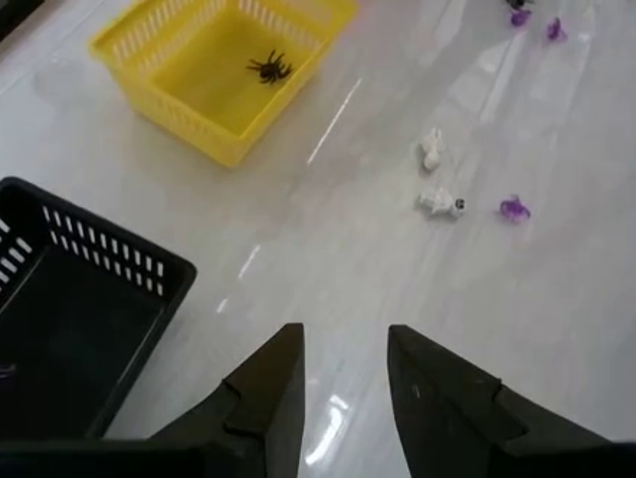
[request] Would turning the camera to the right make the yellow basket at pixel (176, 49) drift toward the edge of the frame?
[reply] yes
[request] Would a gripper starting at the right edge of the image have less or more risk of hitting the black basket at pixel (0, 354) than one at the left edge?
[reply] less
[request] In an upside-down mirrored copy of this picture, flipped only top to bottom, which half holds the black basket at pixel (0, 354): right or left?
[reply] left
